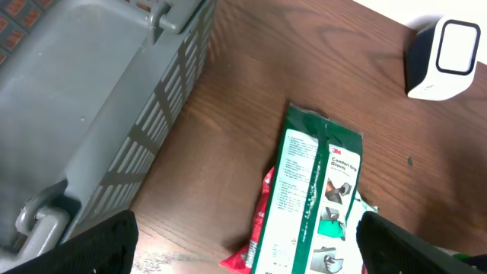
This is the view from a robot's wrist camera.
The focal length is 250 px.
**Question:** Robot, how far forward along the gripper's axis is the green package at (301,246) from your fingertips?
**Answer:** 162 millimetres.

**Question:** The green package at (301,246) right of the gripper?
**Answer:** Yes.

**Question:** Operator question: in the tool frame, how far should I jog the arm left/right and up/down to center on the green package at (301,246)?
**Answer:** 76 millimetres to the right; 205 millimetres down.

